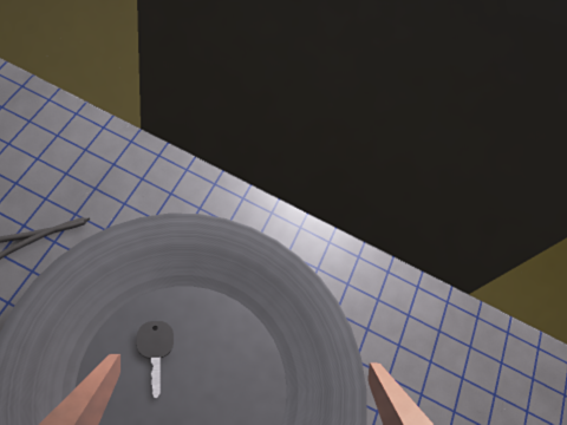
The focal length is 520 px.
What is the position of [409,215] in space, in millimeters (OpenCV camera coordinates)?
(230, 5, 963)

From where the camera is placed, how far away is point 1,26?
1.514 metres

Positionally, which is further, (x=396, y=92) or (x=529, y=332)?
(x=396, y=92)

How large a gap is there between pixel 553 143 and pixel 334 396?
51.5 centimetres

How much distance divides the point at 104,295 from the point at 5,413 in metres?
0.100

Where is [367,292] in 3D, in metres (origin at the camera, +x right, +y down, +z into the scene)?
(0.071, 0.068, 0.443)

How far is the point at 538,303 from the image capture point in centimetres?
149.4

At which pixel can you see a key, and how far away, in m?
[155,347], 0.375 m

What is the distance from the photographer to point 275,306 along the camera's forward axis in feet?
1.343

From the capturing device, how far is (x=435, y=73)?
0.698 m

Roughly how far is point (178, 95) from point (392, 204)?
1.456 ft

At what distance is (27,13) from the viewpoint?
1.558 meters

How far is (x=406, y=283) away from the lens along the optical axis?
0.456m

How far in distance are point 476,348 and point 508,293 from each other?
1151 millimetres

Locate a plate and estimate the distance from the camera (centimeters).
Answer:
[219,318], 39.9 centimeters

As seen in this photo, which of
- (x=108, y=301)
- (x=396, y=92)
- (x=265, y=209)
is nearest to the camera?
(x=108, y=301)

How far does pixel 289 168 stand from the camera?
0.995 metres

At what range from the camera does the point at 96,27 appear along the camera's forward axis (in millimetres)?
1592
